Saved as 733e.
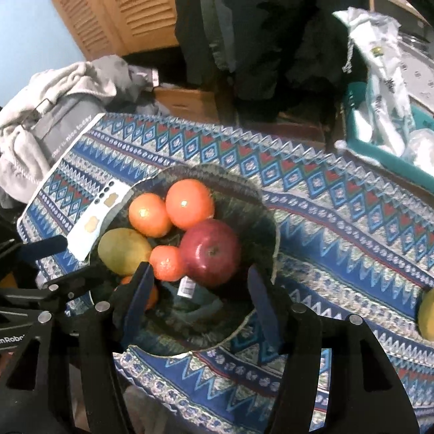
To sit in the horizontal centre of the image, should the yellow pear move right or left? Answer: right
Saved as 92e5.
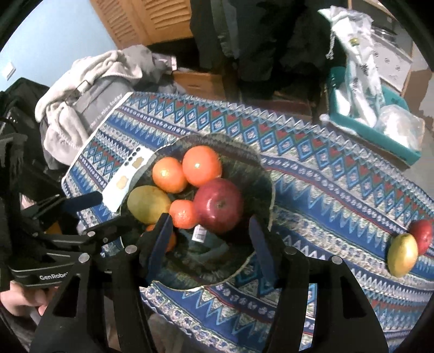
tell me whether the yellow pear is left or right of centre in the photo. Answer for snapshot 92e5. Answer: left
